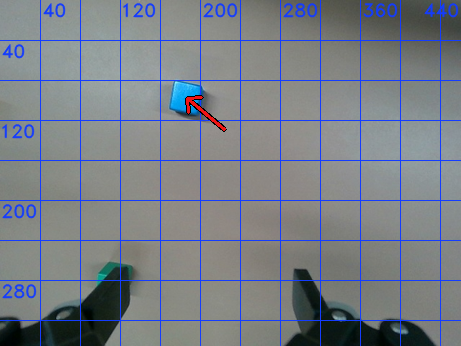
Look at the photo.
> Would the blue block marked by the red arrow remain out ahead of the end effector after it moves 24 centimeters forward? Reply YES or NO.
YES.
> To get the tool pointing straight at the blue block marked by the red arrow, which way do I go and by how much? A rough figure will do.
Left by 6 centimeters, then up by 15 centimeters.
